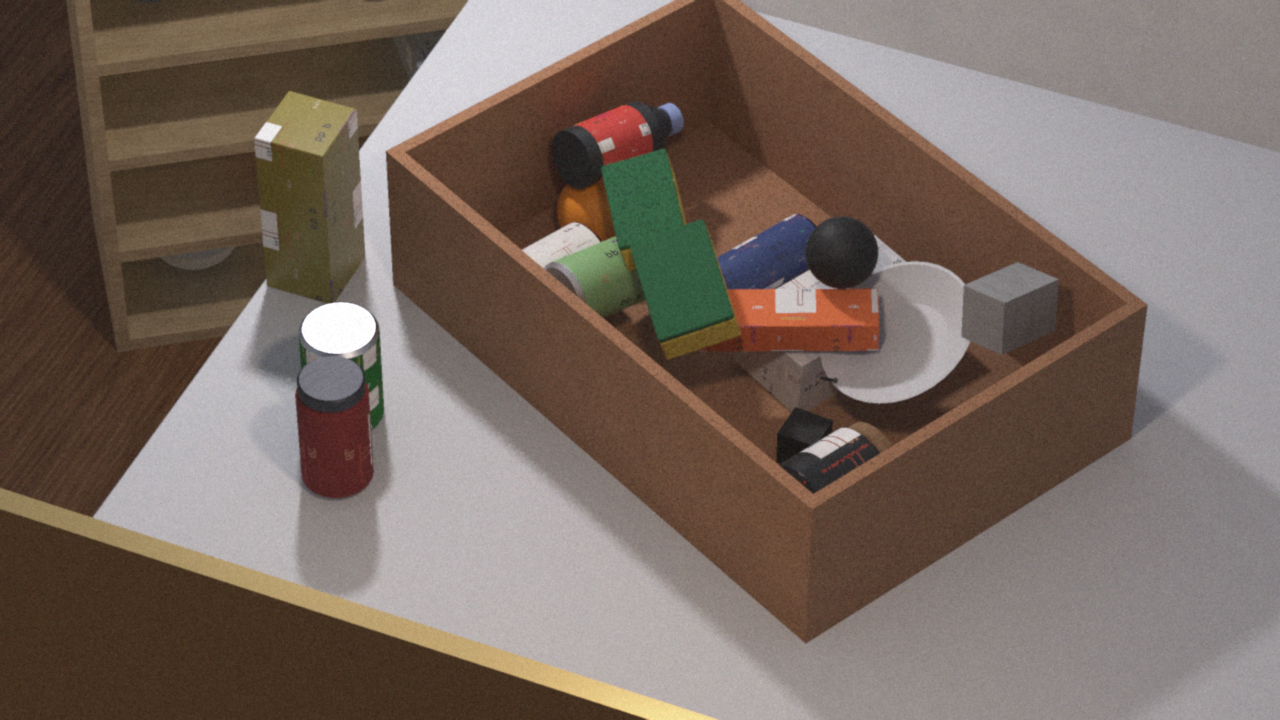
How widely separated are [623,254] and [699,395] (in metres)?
0.15

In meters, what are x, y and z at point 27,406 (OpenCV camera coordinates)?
(-0.768, 0.058, 5.029)

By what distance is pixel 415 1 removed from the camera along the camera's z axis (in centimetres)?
486.6

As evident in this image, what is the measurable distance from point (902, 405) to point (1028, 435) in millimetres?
188

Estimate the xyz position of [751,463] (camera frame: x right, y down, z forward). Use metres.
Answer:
(0.096, 0.089, 3.448)

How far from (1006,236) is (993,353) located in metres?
0.14

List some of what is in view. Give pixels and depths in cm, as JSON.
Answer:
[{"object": "plate", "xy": [905, 335], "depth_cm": 367.6}, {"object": "jar", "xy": [334, 427], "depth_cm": 357.4}]

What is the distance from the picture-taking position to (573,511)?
11.921 ft

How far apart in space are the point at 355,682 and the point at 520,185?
0.89 meters

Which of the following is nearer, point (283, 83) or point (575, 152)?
point (575, 152)

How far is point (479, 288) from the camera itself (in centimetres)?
370.8

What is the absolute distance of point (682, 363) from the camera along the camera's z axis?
3769mm

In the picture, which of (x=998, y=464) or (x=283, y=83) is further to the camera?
(x=283, y=83)

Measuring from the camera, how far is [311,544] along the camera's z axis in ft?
11.82

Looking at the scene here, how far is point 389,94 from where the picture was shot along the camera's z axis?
16.317 feet

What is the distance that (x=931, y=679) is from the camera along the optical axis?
3488mm

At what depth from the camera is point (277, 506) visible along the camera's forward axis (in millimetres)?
3637

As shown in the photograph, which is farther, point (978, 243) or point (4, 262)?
point (4, 262)
